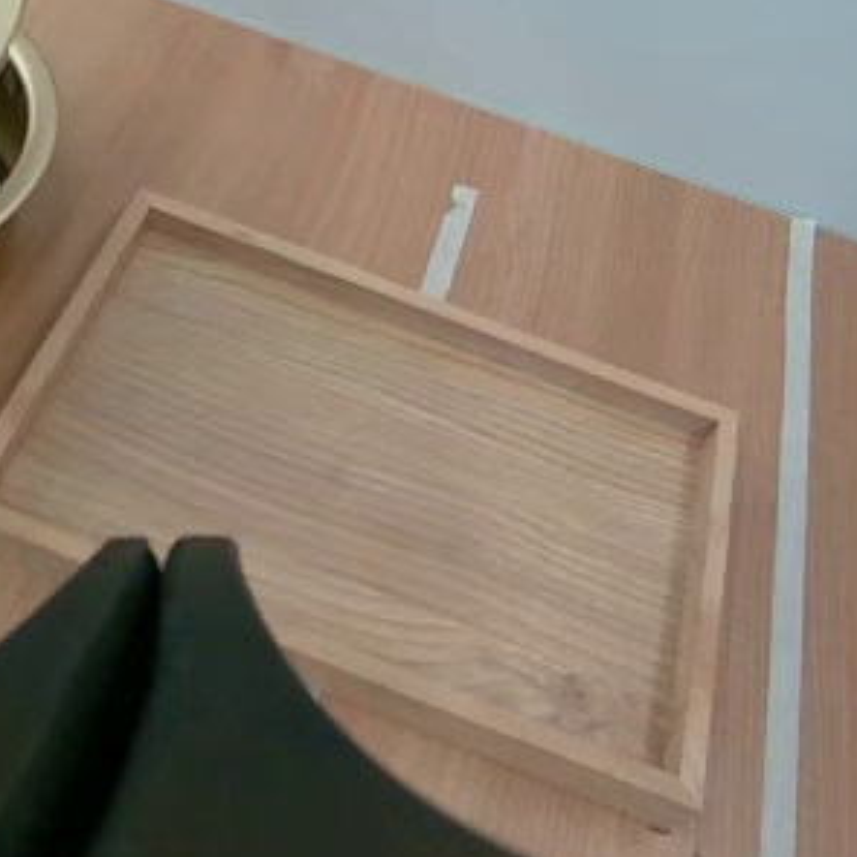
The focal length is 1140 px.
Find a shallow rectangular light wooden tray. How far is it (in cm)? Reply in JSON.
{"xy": [472, 515], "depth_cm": 41.8}
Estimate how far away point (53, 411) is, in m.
0.417
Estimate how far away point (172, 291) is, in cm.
45.8
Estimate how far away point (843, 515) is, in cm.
45.4
